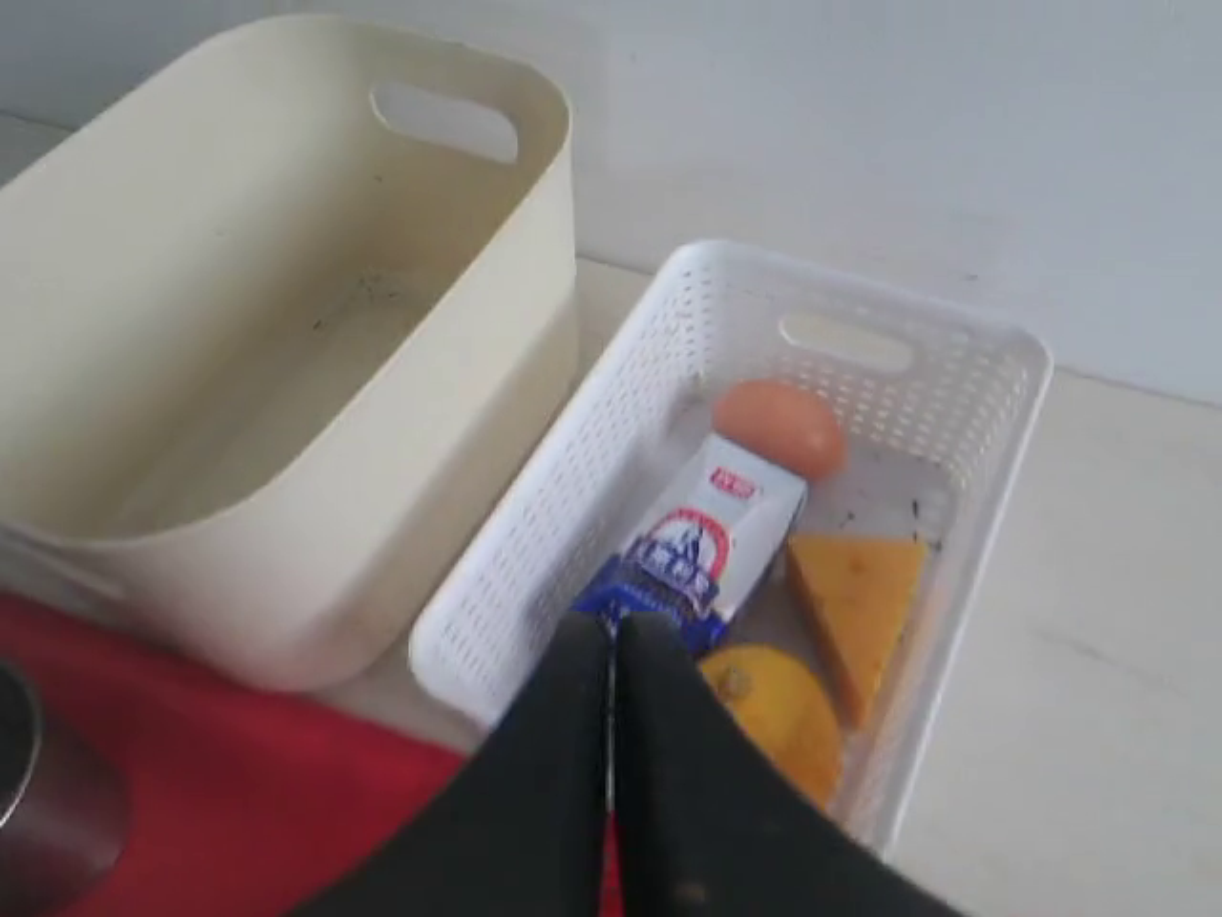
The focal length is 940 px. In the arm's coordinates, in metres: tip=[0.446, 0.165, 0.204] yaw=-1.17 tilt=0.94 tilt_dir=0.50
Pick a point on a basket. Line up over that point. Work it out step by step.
Basket: at (936, 386)
Where the gripper would land: (684, 908)
Offset right in the image ~ 0.106 m
Offset up in the image ~ 0.179 m
Image right, in the arm's axes = (cos(yaw), sin(yaw)) = (cos(-1.17), sin(-1.17)) = (0.390, -0.921)
Image up, in the arm's axes = (-sin(yaw), cos(yaw)) = (0.921, 0.390)
Move = offset right * image right + offset up * image up = 0.106 * (0.390, -0.921) + 0.179 * (0.921, 0.390) = (0.206, -0.028) m
Goal = tip + move = (0.446, 0.165) + (0.206, -0.028) = (0.652, 0.137) m
Length of the move = sqrt(0.206**2 + (-0.028)**2) = 0.208 m
Lined up already (within 0.02 m)? 0.208 >= 0.02, so no
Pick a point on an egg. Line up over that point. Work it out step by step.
Egg: at (787, 425)
Where the gripper would land: (684, 908)
Offset right in the image ~ 0.048 m
Offset up in the image ~ 0.170 m
Image right, in the arm's axes = (cos(yaw), sin(yaw)) = (cos(-1.17), sin(-1.17)) = (0.390, -0.921)
Image up, in the arm's axes = (-sin(yaw), cos(yaw)) = (0.921, 0.390)
Move = offset right * image right + offset up * image up = 0.048 * (0.390, -0.921) + 0.170 * (0.921, 0.390) = (0.175, 0.022) m
Goal = tip + move = (0.446, 0.165) + (0.175, 0.022) = (0.621, 0.187) m
Length of the move = sqrt(0.175**2 + 0.022**2) = 0.176 m
Lined up already (within 0.02 m)? 0.176 >= 0.02, so no
